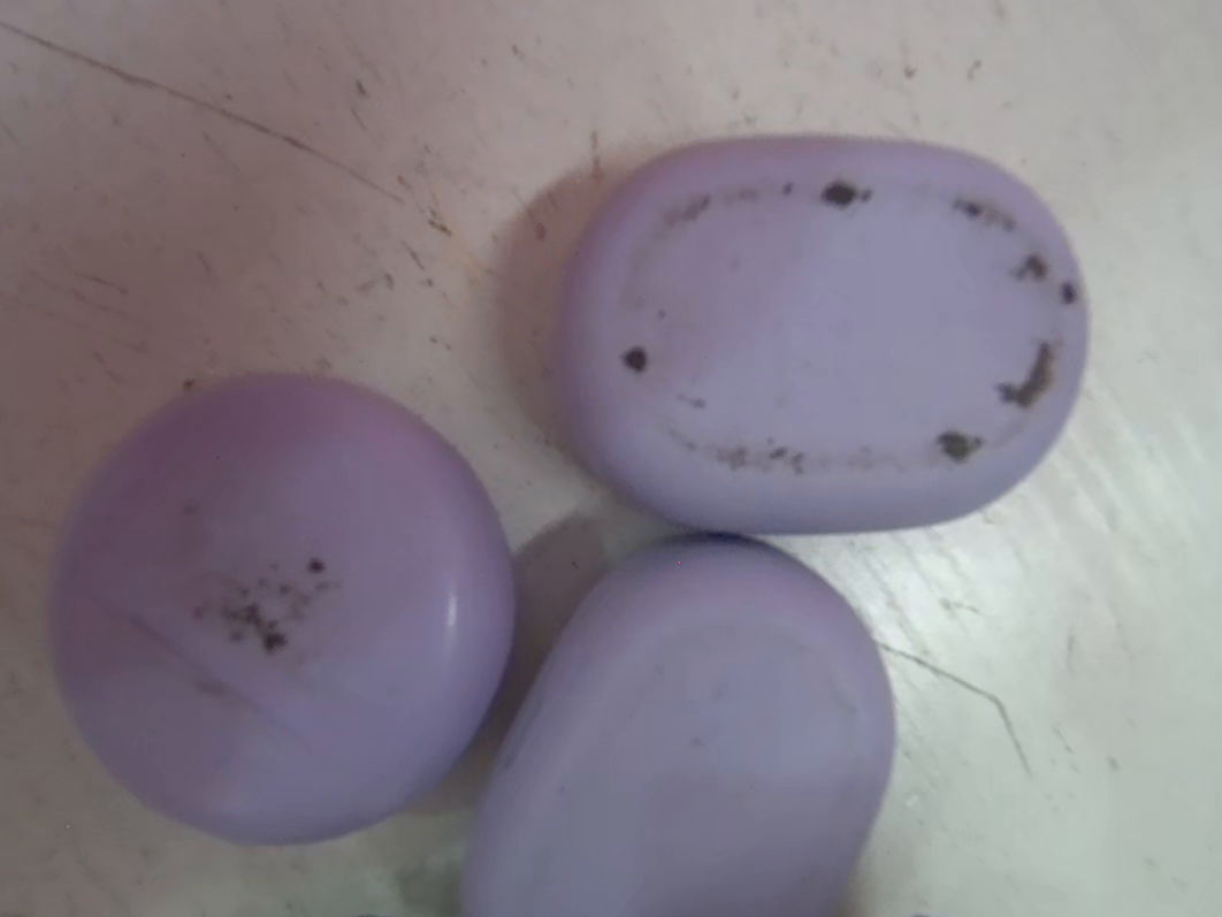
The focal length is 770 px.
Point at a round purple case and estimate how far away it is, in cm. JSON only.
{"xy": [824, 305], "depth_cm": 7.6}
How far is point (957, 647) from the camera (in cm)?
10.8
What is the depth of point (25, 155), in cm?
9.3
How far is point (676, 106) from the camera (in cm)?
10.0
